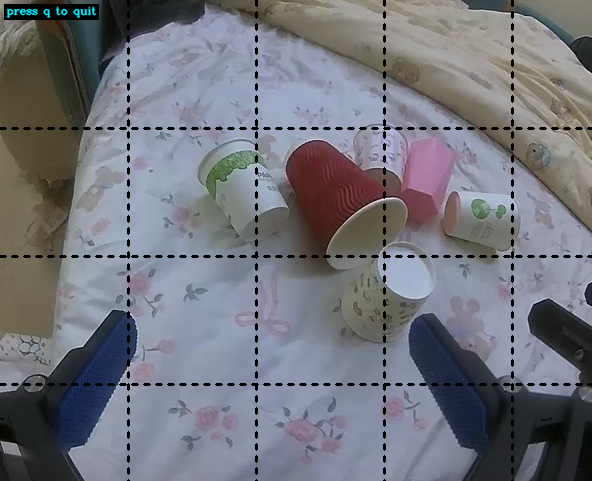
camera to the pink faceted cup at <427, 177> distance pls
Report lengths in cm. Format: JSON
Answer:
{"result_cm": 33.5}
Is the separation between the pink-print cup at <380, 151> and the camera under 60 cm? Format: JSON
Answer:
{"result": true}
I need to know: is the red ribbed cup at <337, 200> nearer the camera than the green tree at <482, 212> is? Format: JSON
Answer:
{"result": true}
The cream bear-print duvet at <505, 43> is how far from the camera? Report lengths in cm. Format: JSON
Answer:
{"result_cm": 63.1}
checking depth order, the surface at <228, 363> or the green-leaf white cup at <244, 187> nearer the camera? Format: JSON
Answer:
{"result": "surface at <228, 363>"}
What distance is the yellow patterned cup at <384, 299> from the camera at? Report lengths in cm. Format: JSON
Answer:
{"result_cm": 23.6}
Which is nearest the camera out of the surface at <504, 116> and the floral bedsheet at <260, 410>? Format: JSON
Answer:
{"result": "floral bedsheet at <260, 410>"}
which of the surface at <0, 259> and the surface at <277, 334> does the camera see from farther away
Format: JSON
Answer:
{"result": "surface at <0, 259>"}
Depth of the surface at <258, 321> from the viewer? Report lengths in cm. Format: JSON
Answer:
{"result_cm": 26.5}
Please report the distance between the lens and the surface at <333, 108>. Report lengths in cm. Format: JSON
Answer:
{"result_cm": 47.0}
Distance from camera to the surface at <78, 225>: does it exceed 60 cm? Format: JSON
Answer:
{"result": false}
